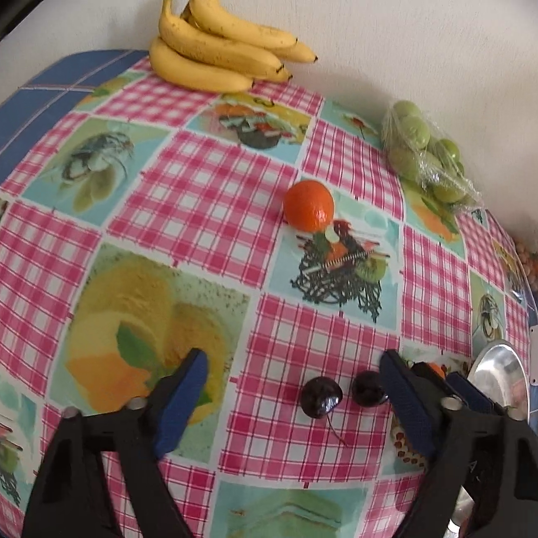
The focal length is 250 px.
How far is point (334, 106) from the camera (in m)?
0.304
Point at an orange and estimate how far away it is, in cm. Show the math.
Pixel: (307, 200)
Edges: (308, 179), (308, 232)
Apparent size = 232 - 179 = 53 px
Physical size: about 3.9 cm
Depth = focal length * physical size / apparent size = 250 * 3.9 / 53 = 18.4 cm
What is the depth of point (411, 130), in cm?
23.5
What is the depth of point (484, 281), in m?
0.286
